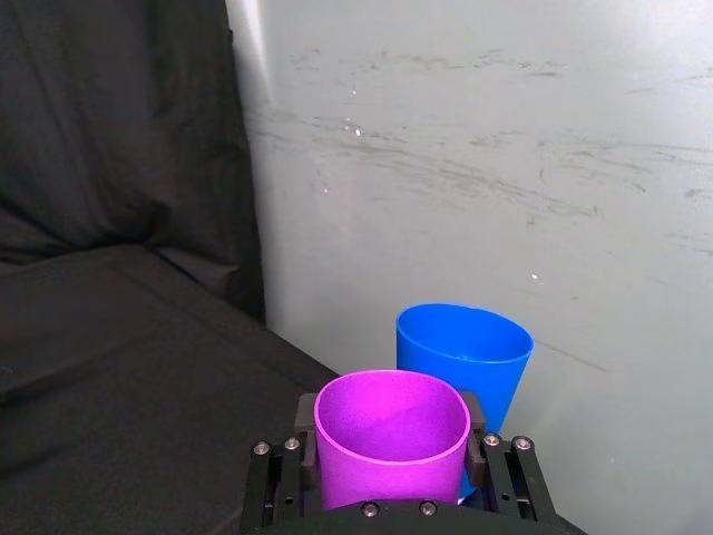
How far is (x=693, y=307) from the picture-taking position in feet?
1.424

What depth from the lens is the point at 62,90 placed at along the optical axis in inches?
23.38

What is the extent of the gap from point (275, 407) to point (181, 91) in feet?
1.648

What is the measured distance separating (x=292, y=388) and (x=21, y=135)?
1.716 ft

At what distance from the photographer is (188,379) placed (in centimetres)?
44.4

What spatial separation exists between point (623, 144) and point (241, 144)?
23.90 inches

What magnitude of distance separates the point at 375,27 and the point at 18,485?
0.638 m

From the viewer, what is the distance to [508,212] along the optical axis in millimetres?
547

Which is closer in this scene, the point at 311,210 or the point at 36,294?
the point at 36,294

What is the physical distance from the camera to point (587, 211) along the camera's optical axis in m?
0.478

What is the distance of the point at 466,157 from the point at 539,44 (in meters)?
0.152

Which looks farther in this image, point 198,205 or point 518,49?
point 198,205

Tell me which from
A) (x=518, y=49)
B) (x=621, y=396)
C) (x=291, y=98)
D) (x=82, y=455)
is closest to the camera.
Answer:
(x=82, y=455)

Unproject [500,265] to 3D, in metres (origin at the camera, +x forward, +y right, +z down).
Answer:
(0.581, 0.192, -0.003)

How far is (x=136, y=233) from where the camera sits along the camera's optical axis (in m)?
0.727

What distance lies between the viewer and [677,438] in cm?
48.8

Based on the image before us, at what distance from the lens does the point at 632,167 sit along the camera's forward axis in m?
0.434

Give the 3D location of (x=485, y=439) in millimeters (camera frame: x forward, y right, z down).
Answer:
(142, 42, 56)

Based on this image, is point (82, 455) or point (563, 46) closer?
point (82, 455)

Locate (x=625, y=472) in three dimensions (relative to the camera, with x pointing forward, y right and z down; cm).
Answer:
(54.7, 34.0, 25.7)

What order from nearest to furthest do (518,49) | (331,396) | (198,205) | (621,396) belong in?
(331,396), (518,49), (621,396), (198,205)

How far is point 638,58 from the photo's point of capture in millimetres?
402

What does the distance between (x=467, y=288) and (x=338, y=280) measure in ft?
0.971
